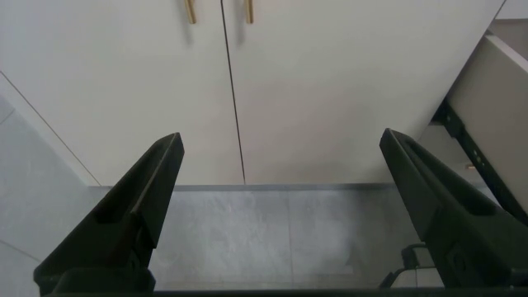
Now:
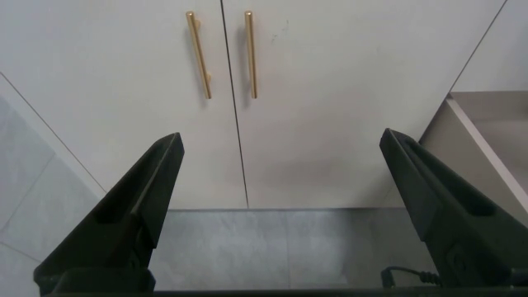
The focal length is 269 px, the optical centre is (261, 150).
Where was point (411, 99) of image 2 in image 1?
[443, 32]
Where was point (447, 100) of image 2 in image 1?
[487, 37]
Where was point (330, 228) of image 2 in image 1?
[337, 208]
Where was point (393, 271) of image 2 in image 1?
[416, 249]
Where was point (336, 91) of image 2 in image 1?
[351, 19]
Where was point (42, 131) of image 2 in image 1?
out of view
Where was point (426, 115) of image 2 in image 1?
[459, 56]
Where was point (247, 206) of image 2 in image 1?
[243, 183]
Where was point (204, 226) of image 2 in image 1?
[195, 206]
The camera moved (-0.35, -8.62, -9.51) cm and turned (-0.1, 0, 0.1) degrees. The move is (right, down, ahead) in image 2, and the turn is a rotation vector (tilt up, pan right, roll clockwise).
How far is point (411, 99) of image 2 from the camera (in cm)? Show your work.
In image 1: (443, 32)
Lens distortion: small
Corrected for the turn = (443, 32) rotated by (0.1, 0, -0.1) degrees = (443, 31)
Parallax in y = 31 − 99 = -68 px
Pixels from centre = 31 − 150 = -119 px
Depth = (focal length × move down − pixels from centre × move ahead) / parallax = (269 × (-8.62) − (-119) × (-9.51)) / (-68) = (-2318.78 − 1131.69) / (-68) = -3450.47 / (-68) = 50.7 cm
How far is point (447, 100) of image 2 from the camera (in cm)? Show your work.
In image 1: (487, 37)
Lens distortion: too large to triangulate
Depth ≈ 50.6 cm
